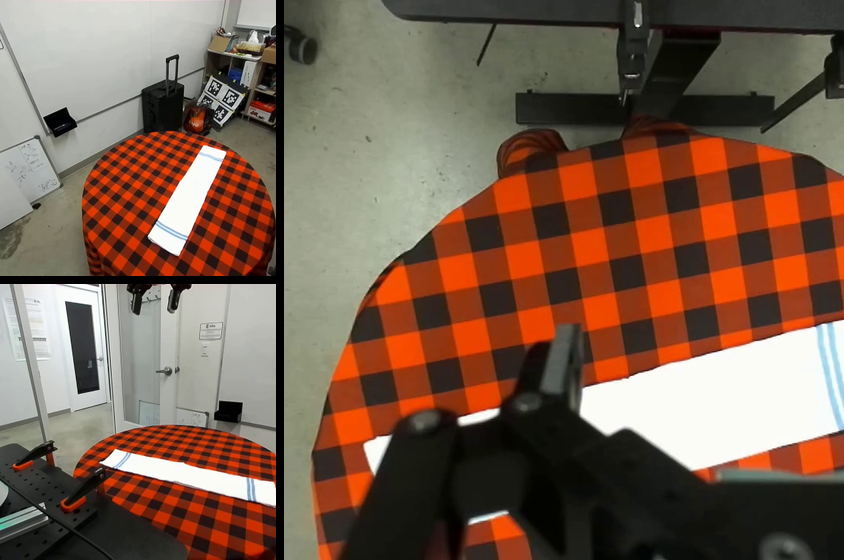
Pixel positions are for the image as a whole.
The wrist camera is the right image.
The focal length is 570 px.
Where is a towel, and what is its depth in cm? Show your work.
Location: (745, 390)
Edges: (729, 348), (757, 453)
Size in pixels = √((757 - 729)² + (453 - 348)²) = 109 px
Actual size ≈ 14.4 cm
Distance = focal length × actual size / size in pixels = 570 × 14.4 / 109 = 75.3 cm
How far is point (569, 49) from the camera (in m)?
1.437
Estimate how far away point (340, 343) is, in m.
1.496
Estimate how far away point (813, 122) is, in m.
1.502
